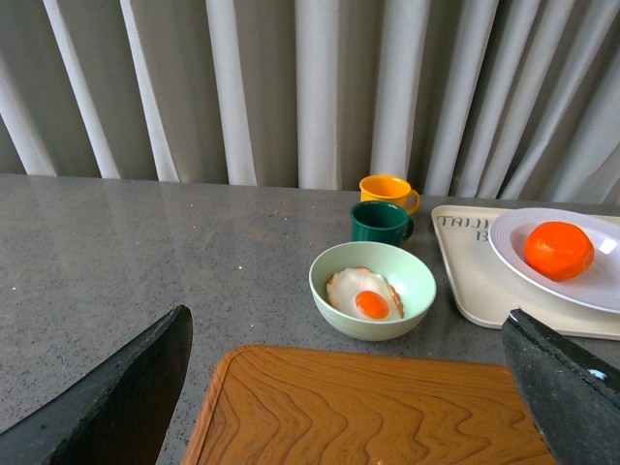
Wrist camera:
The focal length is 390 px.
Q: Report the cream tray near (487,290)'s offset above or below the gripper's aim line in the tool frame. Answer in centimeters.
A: down: 21.9 cm
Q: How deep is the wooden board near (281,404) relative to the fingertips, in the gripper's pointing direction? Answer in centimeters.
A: 13.0 cm
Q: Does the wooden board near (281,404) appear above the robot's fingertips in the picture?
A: no
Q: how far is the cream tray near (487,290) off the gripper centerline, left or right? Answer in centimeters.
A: right: 20.8 cm
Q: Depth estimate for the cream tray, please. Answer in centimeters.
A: 46.6 cm
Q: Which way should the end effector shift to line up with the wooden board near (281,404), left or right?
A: left
